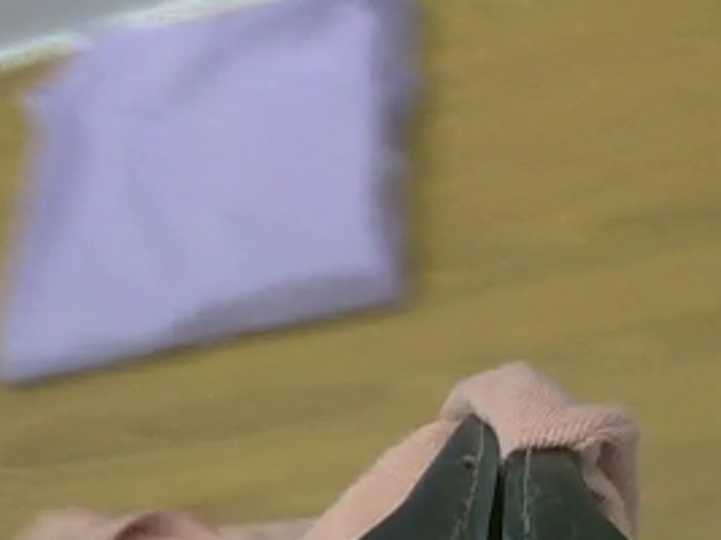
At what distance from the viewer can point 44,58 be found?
0.783 meters

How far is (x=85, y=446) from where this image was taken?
596mm

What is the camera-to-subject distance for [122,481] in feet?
1.883

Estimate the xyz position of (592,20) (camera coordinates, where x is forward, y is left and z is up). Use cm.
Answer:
(59.9, -13.2, 14.2)

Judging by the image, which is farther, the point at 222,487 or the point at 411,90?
the point at 411,90

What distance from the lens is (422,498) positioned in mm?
109

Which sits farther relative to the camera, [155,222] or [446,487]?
[155,222]

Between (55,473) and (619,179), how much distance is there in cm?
33.5

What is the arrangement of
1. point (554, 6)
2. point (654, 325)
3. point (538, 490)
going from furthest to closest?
1. point (554, 6)
2. point (654, 325)
3. point (538, 490)

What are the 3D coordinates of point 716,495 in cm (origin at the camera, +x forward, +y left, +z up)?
(43.9, -15.3, -9.7)

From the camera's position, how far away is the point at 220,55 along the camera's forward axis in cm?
67.1

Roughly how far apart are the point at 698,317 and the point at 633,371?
0.040 metres

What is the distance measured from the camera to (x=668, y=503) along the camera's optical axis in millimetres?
446

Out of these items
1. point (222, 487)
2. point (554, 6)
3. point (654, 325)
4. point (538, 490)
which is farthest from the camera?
point (554, 6)

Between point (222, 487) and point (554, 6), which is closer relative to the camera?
point (222, 487)

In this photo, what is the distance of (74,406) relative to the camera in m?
0.613

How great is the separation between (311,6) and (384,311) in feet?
0.653

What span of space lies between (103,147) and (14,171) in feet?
0.277

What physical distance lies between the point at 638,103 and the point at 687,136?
3.7cm

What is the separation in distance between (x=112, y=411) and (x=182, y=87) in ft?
0.664

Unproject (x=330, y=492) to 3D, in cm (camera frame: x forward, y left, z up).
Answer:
(52.0, 1.3, -10.7)

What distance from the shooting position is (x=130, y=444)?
0.584 m

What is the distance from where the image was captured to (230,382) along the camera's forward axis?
0.577 meters
